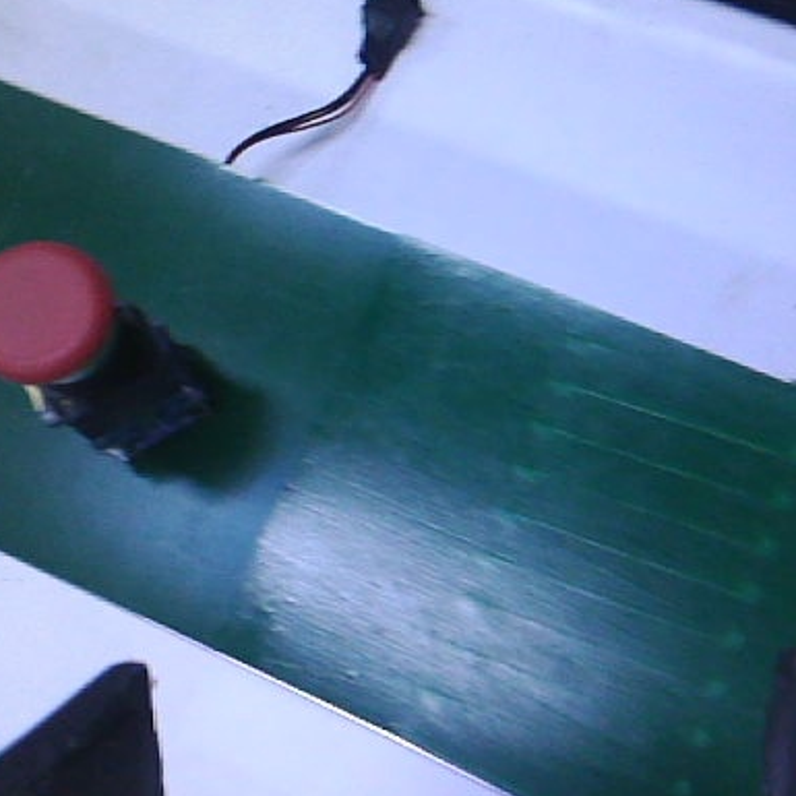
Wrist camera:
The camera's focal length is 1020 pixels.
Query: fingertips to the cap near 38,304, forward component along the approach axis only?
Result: 6.4in
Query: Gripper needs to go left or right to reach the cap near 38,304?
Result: left
